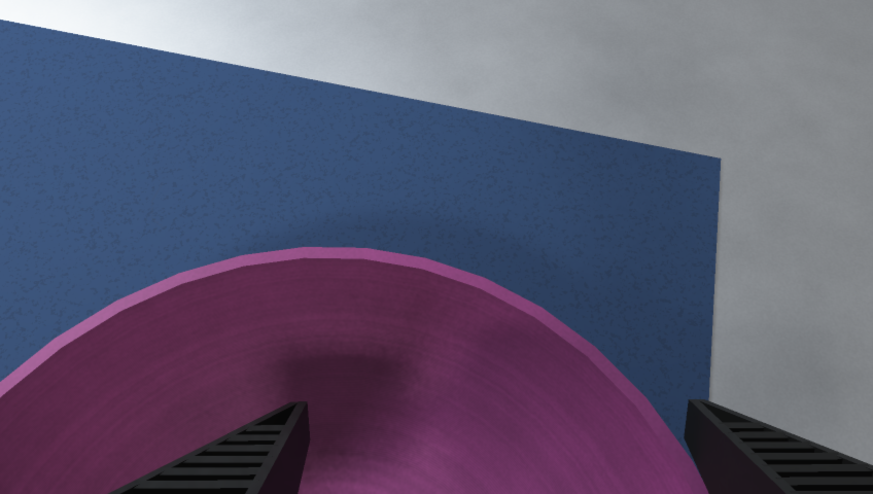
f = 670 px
Say whether the point at (62, 191) is left of the gripper. Reply YES or NO.
YES
Work out how far the point at (62, 191) is from the camera's viewpoint. (in cm) Just the number.
22
lateral/vertical alignment correction for the point at (24, 96)
(in cm)
left 16, up 5
